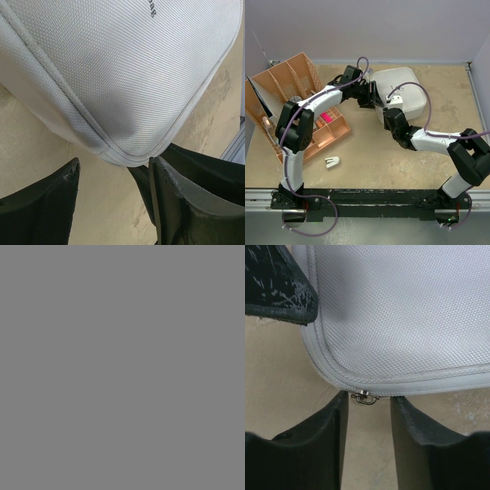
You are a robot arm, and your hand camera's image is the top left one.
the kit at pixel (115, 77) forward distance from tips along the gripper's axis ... 0.04 m
